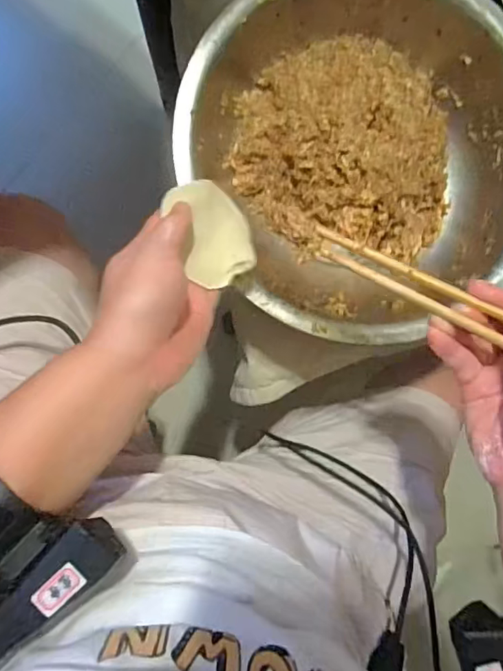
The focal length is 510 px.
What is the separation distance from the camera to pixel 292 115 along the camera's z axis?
47.9cm

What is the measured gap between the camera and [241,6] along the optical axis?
420 millimetres

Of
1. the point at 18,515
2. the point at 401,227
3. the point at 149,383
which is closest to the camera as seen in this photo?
the point at 18,515

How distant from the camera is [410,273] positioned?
32.8 cm

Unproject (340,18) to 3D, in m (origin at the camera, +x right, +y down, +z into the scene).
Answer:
(0.089, -0.317, 0.485)

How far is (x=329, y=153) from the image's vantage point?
47.6 centimetres

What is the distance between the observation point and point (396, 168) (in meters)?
0.477

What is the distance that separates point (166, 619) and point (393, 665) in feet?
0.641

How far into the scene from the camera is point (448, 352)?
1.092ft

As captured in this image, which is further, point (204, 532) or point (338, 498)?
point (338, 498)

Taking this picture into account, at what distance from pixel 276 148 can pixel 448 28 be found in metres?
0.197

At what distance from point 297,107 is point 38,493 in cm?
39.7

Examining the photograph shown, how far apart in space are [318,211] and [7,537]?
15.06 inches

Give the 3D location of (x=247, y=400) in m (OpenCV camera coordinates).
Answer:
(-0.004, 0.072, 0.584)

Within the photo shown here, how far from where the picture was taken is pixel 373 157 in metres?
0.474

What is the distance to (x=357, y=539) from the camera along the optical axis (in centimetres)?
46.6

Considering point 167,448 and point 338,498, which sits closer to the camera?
point 338,498

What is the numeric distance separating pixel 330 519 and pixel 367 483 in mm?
74

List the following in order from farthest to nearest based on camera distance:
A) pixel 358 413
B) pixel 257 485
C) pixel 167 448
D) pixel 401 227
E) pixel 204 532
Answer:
pixel 167 448, pixel 358 413, pixel 401 227, pixel 257 485, pixel 204 532

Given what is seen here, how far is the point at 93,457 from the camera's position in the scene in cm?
28.7

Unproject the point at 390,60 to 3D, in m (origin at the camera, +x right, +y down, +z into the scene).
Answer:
(0.142, -0.281, 0.496)

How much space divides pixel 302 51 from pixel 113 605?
0.500 metres

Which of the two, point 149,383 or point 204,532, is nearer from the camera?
point 149,383
